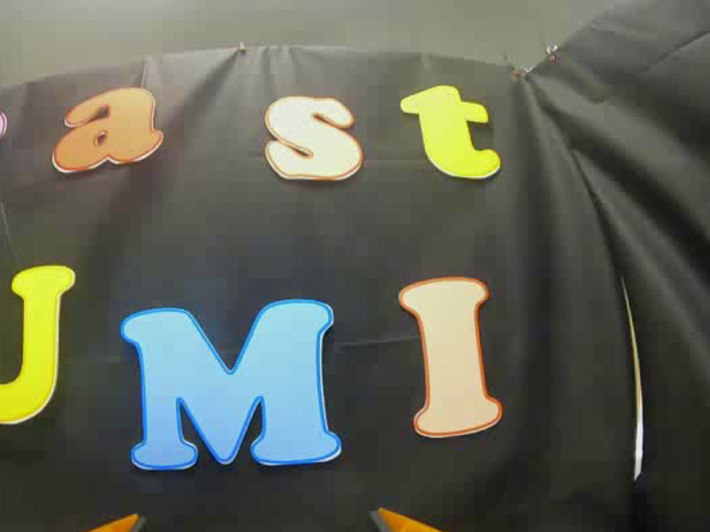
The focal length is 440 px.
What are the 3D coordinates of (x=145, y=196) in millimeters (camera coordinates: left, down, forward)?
(339, -144, 652)

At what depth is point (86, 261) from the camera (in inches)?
23.49

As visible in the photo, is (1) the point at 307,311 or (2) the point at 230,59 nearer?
(1) the point at 307,311

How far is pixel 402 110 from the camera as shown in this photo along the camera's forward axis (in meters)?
0.819

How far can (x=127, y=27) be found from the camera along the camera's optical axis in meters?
1.344

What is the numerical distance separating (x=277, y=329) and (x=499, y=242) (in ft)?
1.404

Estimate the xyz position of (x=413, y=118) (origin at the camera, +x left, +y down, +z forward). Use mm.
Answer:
(-130, -335, 816)

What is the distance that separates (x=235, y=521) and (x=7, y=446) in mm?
410

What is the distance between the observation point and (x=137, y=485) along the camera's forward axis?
19.80 inches

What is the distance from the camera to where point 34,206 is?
60.7 cm

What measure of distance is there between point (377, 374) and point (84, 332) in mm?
464

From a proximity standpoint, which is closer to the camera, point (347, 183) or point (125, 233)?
point (125, 233)

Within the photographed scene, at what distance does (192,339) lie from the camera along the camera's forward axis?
1.939 feet

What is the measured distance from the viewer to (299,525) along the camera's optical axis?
0.539 m

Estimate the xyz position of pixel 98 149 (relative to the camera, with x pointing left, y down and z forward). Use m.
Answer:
(0.447, -0.267, 0.667)

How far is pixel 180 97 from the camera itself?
742mm

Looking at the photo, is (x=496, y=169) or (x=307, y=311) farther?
(x=496, y=169)

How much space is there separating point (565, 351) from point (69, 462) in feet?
2.826

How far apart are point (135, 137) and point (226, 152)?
0.588ft

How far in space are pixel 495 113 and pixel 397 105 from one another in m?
0.225

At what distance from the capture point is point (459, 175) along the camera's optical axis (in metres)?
0.781
